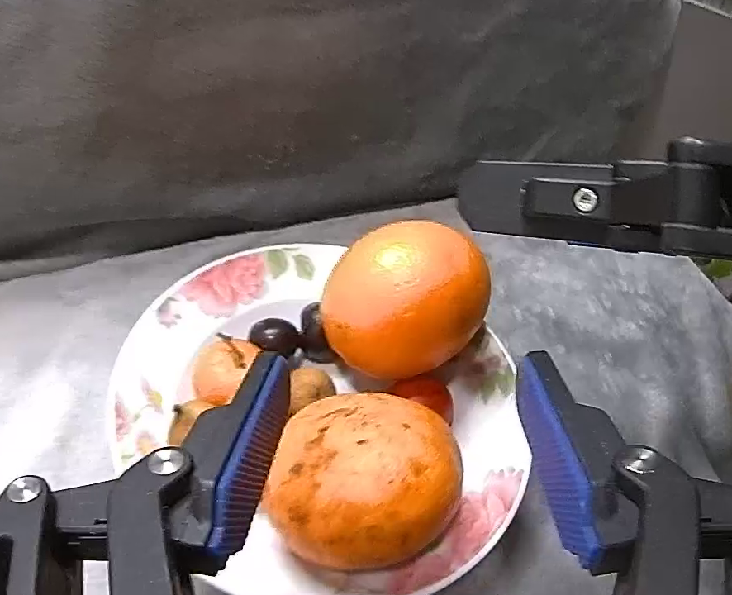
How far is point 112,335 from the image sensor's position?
24.2 centimetres

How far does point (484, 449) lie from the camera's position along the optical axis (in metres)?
0.214

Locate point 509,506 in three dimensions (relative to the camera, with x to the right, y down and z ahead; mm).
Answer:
(55, 85, 185)

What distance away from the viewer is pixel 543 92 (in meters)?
0.329

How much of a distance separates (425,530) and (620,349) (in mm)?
198

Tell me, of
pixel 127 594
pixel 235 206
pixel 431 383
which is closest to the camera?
pixel 127 594

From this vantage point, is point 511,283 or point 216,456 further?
point 511,283

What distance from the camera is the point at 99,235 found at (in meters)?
0.272

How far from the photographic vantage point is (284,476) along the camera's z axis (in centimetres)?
15.9

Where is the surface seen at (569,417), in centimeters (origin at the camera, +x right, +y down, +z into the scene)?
(4.0, 2.5, 9.4)

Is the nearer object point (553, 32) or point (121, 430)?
point (121, 430)

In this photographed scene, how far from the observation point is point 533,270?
1.061ft

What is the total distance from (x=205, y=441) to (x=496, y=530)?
0.133 meters

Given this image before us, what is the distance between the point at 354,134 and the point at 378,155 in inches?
1.08

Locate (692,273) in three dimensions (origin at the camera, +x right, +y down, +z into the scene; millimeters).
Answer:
(256, -11, 340)

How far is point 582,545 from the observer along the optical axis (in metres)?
0.072

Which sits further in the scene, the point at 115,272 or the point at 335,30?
the point at 115,272

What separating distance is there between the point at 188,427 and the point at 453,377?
0.410ft

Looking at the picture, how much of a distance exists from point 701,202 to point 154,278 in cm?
26.7

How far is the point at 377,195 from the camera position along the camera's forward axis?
0.343 metres

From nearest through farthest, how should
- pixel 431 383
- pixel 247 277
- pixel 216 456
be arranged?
pixel 216 456, pixel 431 383, pixel 247 277

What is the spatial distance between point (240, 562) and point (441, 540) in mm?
76

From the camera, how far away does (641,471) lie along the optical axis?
7.4 centimetres
